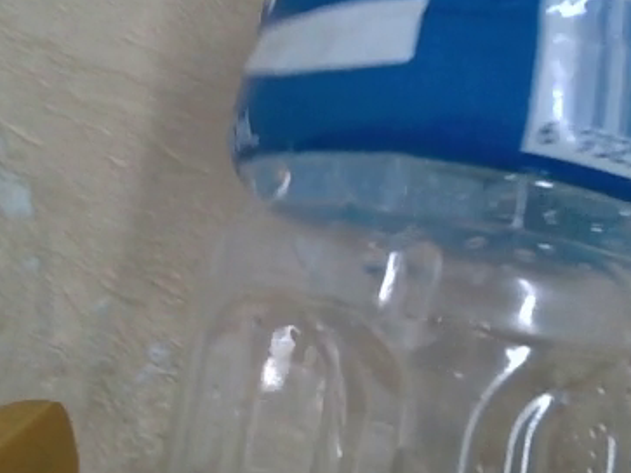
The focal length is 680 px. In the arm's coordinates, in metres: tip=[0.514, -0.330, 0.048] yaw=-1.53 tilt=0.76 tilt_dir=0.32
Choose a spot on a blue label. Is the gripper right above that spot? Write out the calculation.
Blue label: pixel (498, 58)
Going straight down, the gripper lands at: (392, 411)
Offset right in the picture ≈ 0.022 m
Offset up in the picture ≈ 0.036 m
Picture right, in the arm's axes = (cos(yaw), sin(yaw)) = (cos(-1.53), sin(-1.53)) = (0.041, -0.999)
Picture up, in the arm's axes = (-sin(yaw), cos(yaw)) = (0.999, 0.041)
Move = offset right * picture right + offset up * picture up = 0.022 * (0.041, -0.999) + 0.036 * (0.999, 0.041) = (0.037, -0.021) m
Target = tip + move = (0.514, -0.330) + (0.037, -0.021) = (0.551, -0.351) m
Distance to move = sqrt(0.037^2 + (-0.021)^2) = 0.043 m
Lined up (within 0.02 m)? 0.043 >= 0.02, so no
